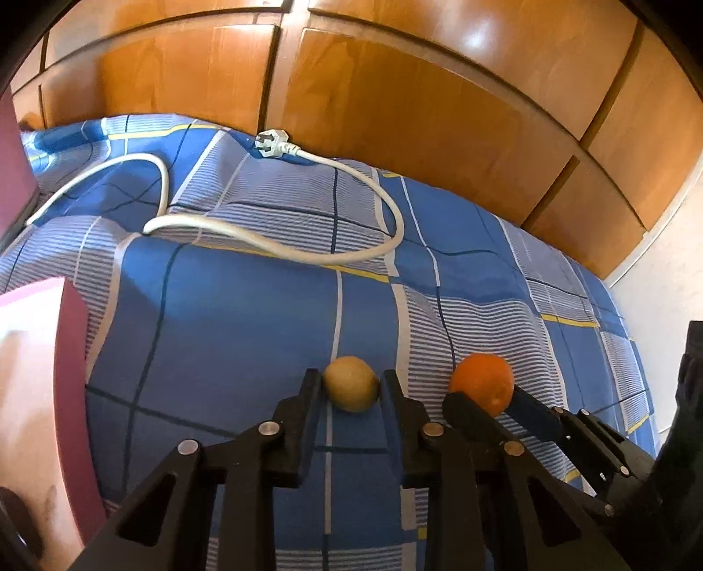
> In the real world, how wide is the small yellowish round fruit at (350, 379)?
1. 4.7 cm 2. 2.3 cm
2.
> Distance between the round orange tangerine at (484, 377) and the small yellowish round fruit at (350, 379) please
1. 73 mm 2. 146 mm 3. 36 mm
1.
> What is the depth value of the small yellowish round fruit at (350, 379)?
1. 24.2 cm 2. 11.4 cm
2.
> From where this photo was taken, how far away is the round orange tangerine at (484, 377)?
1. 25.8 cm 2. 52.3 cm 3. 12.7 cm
3.
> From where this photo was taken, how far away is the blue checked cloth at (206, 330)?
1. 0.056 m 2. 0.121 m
2.
